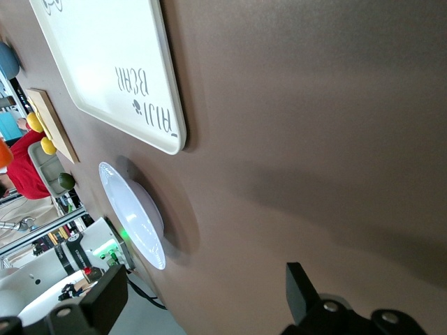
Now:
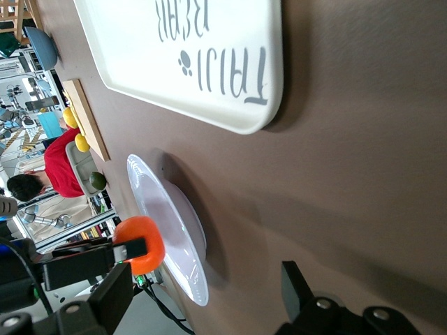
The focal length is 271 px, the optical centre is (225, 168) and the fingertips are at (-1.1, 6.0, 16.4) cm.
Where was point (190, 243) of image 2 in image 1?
[151, 226]
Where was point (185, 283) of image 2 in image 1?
[149, 255]
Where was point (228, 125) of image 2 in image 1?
[163, 149]
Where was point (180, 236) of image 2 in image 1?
[144, 222]
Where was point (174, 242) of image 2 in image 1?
[140, 227]
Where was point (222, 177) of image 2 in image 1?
[166, 177]
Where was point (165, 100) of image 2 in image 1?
[125, 127]
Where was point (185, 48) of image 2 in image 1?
[136, 99]
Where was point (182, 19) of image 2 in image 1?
[133, 83]
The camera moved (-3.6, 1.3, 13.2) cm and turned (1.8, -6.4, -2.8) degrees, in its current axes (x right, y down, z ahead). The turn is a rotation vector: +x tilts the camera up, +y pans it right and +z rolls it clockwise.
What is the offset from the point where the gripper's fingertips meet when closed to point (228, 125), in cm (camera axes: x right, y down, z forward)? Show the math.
Same point in image 1: (163, 149)
Lens distortion: small
Corrected for the turn = (163, 149) rotated by (-1.8, 6.4, 2.8) degrees = (195, 156)
Shift in x = 195 - 228 = -33 px
Pixels from centre = 195 - 225 = -30 px
Depth = (focal length * move right - pixels from centre * move ahead) / shift = (271 * (-3.6) - (-30) * 13.2) / (-33) = (-975.6 - (-396)) / (-33) = -579.6 / (-33) = 17.6 cm
Right of the camera = (x - centre x) * depth / focal length = (228 - 225) * 17.6 / 271 = 0.2 cm
Down from the camera = (y - centre y) * depth / focal length = (125 - 168) * 17.6 / 271 = -2.8 cm
Offset = (right, down, depth) - fingertips = (0.2, -2.8, 17.6) - (-1.1, 6.0, 16.4) = (1.3, -8.8, 1.2) cm
Between the fingers? no
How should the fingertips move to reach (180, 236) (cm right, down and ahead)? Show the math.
Same point in image 1: (144, 222)
Lens distortion: small, but the point shifts too little to triangulate reliably
Estimated depth: about 39.8 cm
Right of the camera = (x - centre x) * depth / focal length = (180 - 225) * 39.8 / 271 = -6.6 cm
Down from the camera = (y - centre y) * depth / focal length = (236 - 168) * 39.8 / 271 = 10.0 cm
Offset = (right, down, depth) - fingertips = (-6.6, 10.0, 39.8) - (-1.1, 6.0, 16.4) = (-5.5, 4.0, 23.4) cm
Between the fingers? no
